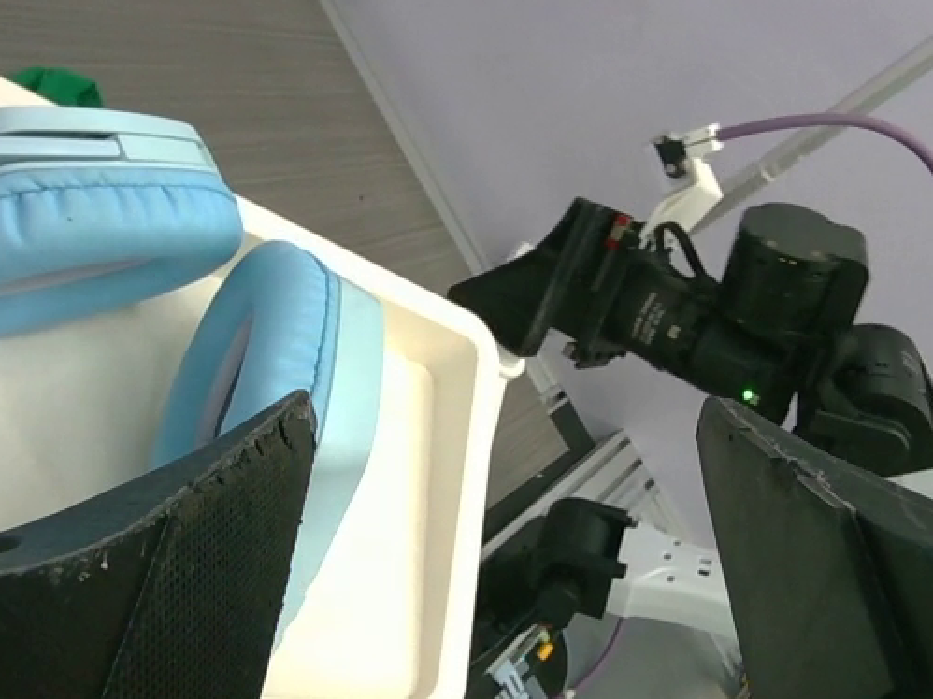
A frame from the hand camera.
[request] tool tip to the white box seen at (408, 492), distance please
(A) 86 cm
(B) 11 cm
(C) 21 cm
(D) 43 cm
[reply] (C)
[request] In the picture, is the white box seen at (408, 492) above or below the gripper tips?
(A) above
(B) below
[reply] (B)
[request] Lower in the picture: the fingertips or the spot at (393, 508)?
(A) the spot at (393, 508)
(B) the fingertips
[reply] (A)
